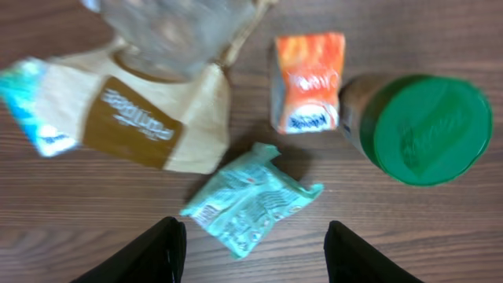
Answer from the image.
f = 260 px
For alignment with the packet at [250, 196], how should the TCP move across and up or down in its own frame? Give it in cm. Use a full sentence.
To center the packet at [250, 196] on the tool axis, the gripper moves 0.2 cm to the left and 7.4 cm down.
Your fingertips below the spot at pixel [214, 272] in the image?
No.
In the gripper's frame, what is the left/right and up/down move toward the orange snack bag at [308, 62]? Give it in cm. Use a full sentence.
The alignment correction needed for the orange snack bag at [308, 62] in gripper coordinates is 4.2 cm to the right and 4.3 cm up.
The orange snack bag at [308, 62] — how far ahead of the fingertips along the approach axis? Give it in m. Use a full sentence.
Measured along the approach axis, the fingertips are short of the orange snack bag at [308, 62] by 0.123 m.
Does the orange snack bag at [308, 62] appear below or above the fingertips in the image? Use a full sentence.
The orange snack bag at [308, 62] appears above the fingertips in the image.
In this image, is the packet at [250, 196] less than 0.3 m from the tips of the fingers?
Yes
